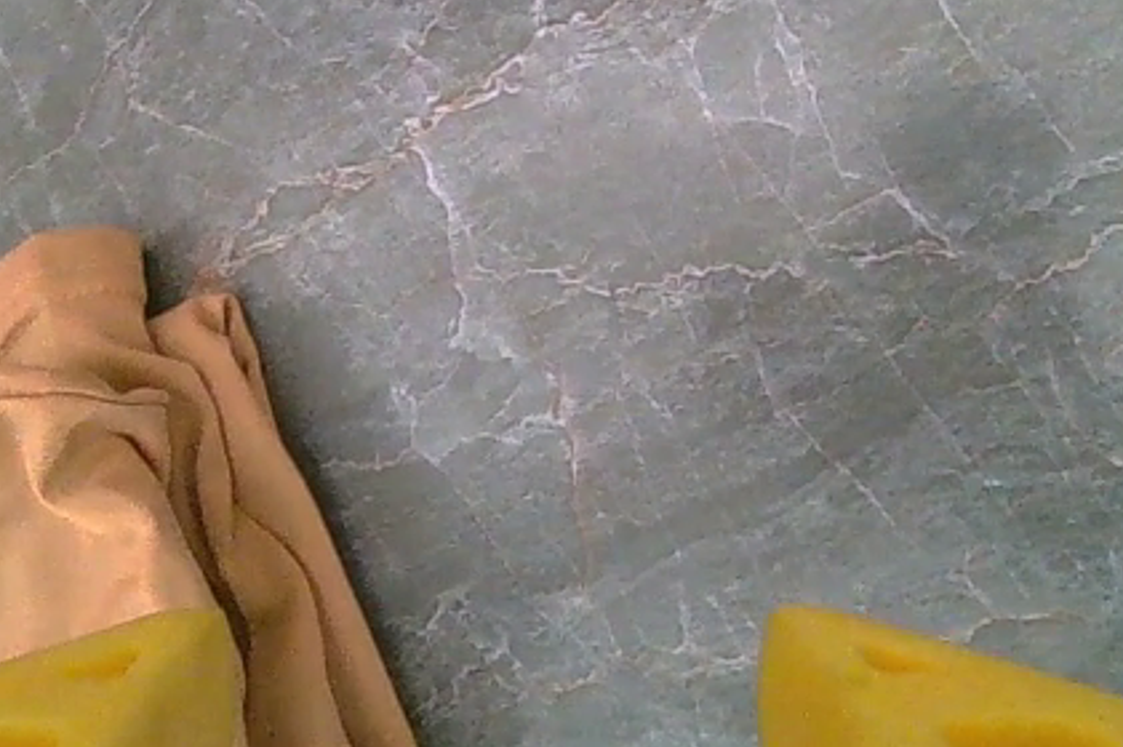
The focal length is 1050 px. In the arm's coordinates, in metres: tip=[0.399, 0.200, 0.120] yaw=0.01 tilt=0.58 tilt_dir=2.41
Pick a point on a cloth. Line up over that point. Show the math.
Cloth: at (62, 465)
Spot straight below the gripper: (739, 425)
Error right in the picture ≈ -0.106 m
Error up in the picture ≈ -0.007 m
Picture right, in the arm's axes = (cos(yaw), sin(yaw)) = (cos(0.01), sin(0.01)) = (1.000, 0.010)
Picture up, in the arm's axes = (-sin(yaw), cos(yaw)) = (-0.010, 1.000)
Move = error right * picture right + error up * picture up = -0.106 * (1.000, 0.010) + (-0.007) * (-0.010, 1.000) = (-0.106, -0.008) m
New position = tip + move = (0.399, 0.200) + (-0.106, -0.008) = (0.293, 0.192) m
Length of the move = sqrt((-0.106)^2 + (-0.008)^2) = 0.106 m
Lined up already (within 0.02 m)? 0.106 >= 0.02, so no
